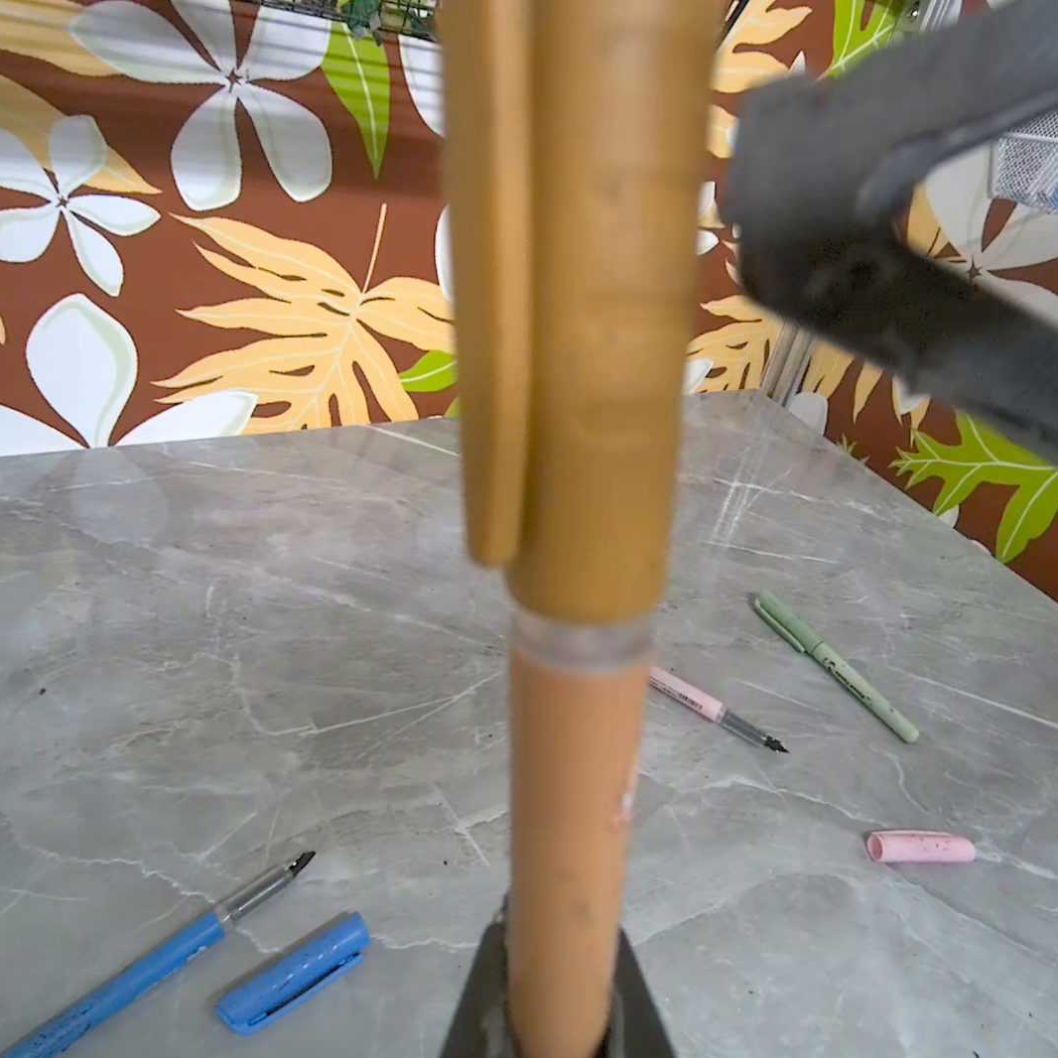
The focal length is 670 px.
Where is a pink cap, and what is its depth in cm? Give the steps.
Position in the image: (894, 846)
Edges: (866, 846), (974, 846)
Size in the image = 974 - 866 = 108 px
Real size: about 6.1 cm
Distance = focal length * real size / size in the image = 670 * 6.1 / 108 = 37.8 cm
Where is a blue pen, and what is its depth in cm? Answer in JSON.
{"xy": [199, 936], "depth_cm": 26.6}
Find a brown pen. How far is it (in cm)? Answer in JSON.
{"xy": [530, 159], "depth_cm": 4.0}
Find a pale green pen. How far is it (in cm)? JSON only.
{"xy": [768, 605], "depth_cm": 49.4}
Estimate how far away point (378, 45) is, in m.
0.45
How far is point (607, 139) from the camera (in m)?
0.04
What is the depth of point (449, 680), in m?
0.40
